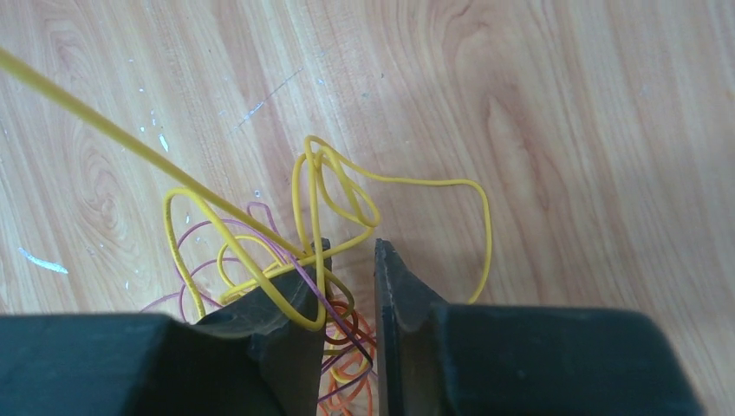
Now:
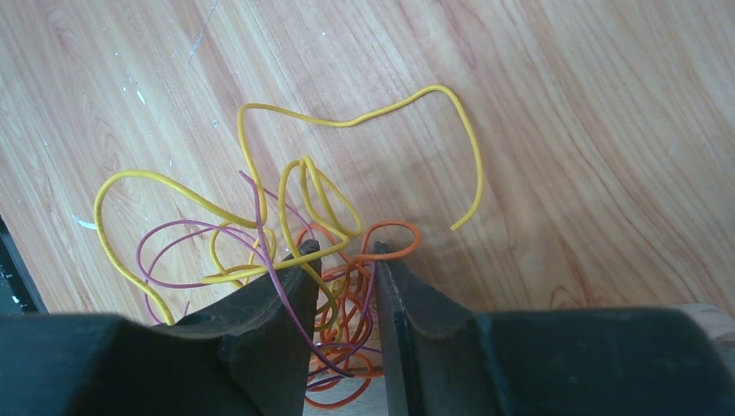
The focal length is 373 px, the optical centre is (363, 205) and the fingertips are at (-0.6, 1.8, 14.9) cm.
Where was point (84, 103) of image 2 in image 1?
[77, 129]
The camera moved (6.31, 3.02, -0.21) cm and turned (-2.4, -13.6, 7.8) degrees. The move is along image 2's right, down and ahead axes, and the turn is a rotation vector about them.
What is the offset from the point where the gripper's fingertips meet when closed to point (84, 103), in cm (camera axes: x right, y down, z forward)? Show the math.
In image 1: (77, 129)
Lens distortion: small
With the camera's turn undone = (77, 129) rotated by (2.4, 13.6, -7.8) degrees = (189, 153)
Shift in x = 189 - 84 = 105 px
Pixels from centre = 189 - 363 = -174 px
Depth = (focal length · move right - pixels from centre · move ahead) / shift = (373 · 6.31 - (-174) · (-0.21)) / 105 = (2353.63 - 36.54) / 105 = 2317.09 / 105 = 22.1 cm
Right of the camera ≈ -16.8 cm
Down from the camera ≈ -6.1 cm
From the fingertips = (right, down, depth) - fingertips = (-16.8, -6.1, 22.1) - (-0.6, 1.8, 14.9) = (-16.2, -7.9, 7.2) cm
If I closed now, would that point be between the fingertips? no
